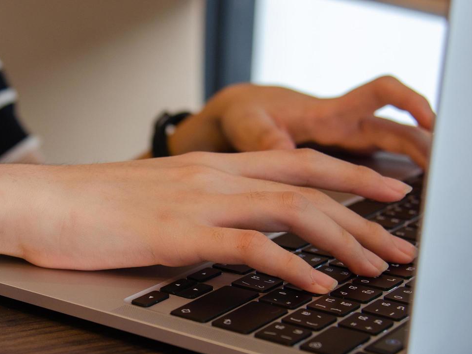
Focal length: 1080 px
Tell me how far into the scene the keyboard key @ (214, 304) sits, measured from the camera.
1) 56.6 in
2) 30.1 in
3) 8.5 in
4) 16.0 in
4
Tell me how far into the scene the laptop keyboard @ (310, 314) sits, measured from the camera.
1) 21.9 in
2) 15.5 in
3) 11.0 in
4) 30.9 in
2
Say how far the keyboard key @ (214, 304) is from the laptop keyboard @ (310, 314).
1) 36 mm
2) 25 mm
1
